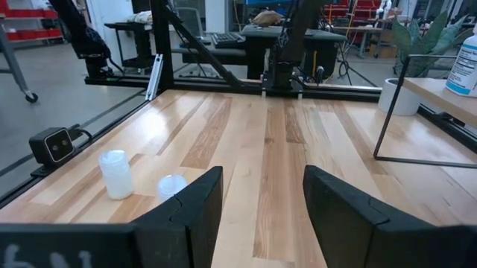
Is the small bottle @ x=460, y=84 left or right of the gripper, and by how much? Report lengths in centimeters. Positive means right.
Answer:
25.4
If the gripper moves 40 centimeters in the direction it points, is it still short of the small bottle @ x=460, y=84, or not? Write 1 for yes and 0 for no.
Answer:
0
